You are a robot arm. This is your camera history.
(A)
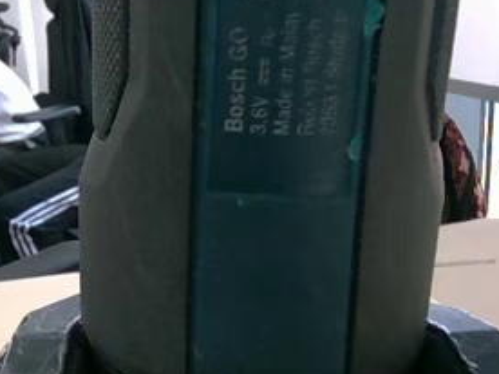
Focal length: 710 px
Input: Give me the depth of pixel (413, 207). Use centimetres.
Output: 6.8
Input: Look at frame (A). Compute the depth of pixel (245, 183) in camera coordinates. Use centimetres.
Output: 6.3
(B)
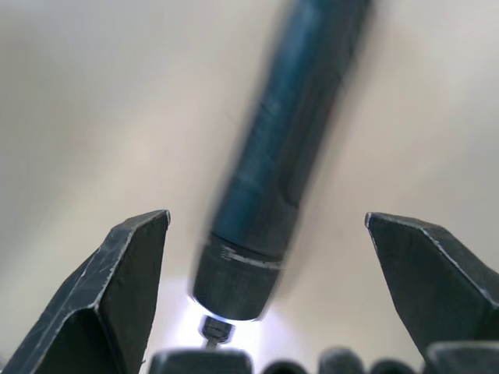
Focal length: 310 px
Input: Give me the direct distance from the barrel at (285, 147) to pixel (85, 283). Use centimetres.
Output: 9.4
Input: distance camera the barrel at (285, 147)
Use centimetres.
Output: 13.3
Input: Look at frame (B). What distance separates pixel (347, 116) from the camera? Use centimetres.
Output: 15.1
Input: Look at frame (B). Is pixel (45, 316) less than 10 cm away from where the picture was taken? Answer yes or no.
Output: yes
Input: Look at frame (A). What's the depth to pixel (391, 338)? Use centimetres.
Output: 7.1
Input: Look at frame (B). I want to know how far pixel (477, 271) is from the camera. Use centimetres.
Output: 6.4
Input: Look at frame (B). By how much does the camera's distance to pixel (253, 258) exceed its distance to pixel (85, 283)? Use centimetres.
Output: 8.0
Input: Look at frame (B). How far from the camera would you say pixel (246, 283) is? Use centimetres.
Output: 14.4
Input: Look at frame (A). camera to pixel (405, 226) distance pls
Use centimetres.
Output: 6.8
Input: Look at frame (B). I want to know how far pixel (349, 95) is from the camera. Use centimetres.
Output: 15.2
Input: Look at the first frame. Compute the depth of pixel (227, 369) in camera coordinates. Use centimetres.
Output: 6.7
